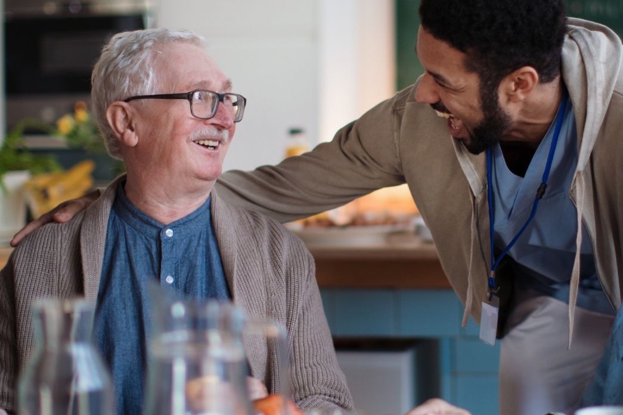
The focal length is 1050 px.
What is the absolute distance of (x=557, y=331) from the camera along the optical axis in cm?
222

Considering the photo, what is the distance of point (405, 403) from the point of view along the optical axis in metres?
2.61

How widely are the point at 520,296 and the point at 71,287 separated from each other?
3.19ft

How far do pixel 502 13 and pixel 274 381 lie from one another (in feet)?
2.55

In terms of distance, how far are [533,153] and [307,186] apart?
53 cm

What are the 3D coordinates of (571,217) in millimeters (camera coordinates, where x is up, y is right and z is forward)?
(-20, 525, 2084)

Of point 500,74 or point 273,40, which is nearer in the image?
point 500,74

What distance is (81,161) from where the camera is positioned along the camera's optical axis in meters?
5.32

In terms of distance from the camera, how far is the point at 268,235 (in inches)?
78.3

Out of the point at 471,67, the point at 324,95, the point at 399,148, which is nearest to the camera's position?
the point at 471,67

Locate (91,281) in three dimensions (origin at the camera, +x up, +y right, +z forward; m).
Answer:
(-0.13, -0.38, 1.88)

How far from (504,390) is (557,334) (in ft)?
0.75

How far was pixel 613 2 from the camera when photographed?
4.97m

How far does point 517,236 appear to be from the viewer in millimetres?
2123

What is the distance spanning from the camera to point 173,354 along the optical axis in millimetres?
988

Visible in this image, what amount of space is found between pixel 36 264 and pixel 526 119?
0.95 m

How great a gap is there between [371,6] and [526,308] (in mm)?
3306

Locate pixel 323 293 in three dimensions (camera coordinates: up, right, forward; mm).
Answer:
(-231, 33, 2833)

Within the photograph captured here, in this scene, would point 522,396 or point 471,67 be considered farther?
point 522,396

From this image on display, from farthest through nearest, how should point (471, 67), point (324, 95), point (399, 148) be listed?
point (324, 95) → point (399, 148) → point (471, 67)

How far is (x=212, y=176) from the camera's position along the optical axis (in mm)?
1937

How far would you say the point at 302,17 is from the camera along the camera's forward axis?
4837mm

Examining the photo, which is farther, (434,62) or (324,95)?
(324,95)
